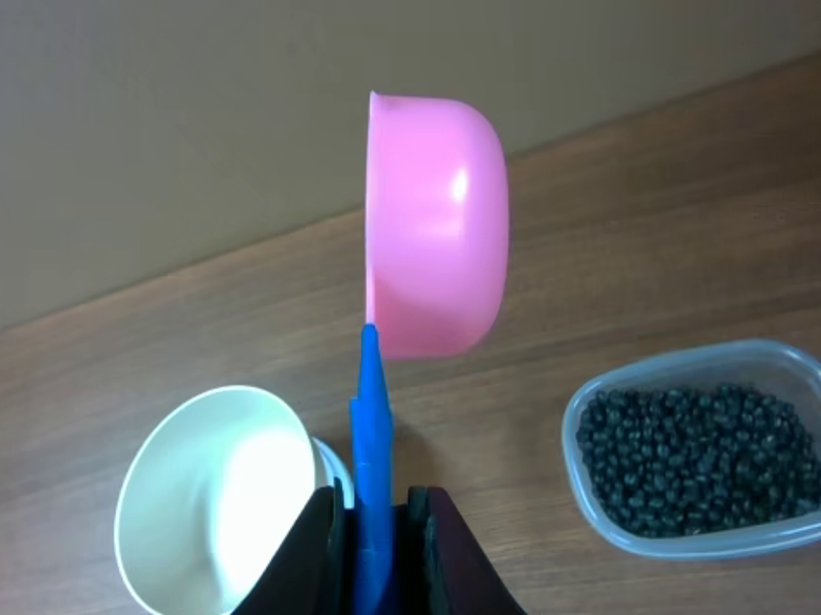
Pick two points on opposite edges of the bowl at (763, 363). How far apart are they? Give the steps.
Real span ≈ 12.3 cm
Edges: (702, 348), (740, 555)
Span in pixels = √((740 − 702)² + (555 − 348)²) = 210 px
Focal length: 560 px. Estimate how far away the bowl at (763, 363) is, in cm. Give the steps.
Distance = focal length × real span / span in pixels = 560 × 12.3 / 210 = 32.8 cm
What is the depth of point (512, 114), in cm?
55.4
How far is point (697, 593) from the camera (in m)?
0.359
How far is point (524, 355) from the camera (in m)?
0.481
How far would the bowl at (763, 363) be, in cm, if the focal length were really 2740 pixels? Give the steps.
Distance = focal length × real span / span in pixels = 2740 × 12.3 / 210 = 160.5 cm
